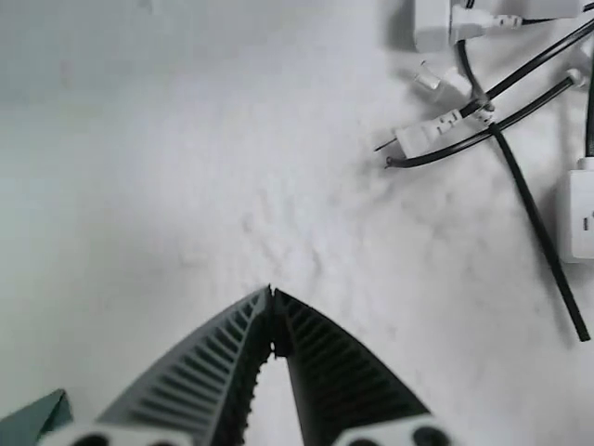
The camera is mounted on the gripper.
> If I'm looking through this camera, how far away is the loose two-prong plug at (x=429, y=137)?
Its depth is about 25.6 cm.
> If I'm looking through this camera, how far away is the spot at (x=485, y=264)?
Its depth is about 24.1 cm.
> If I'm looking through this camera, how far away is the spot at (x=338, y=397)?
Its depth is about 8.9 cm.
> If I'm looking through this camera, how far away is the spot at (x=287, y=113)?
Its depth is about 28.2 cm.
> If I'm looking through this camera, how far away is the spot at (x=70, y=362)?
Its depth is about 28.8 cm.
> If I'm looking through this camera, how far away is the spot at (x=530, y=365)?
Its depth is about 22.7 cm.
